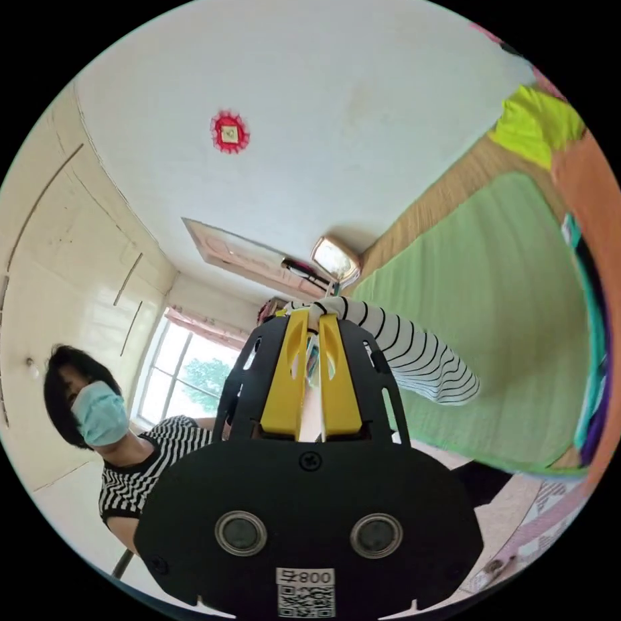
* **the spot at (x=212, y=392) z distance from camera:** 309.3 centimeters.
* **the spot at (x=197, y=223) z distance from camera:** 159.6 centimeters.
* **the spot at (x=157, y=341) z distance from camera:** 296.1 centimeters.
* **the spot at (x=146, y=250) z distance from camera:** 215.0 centimeters.
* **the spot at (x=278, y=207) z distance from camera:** 114.5 centimeters.
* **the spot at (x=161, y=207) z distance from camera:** 139.5 centimeters.
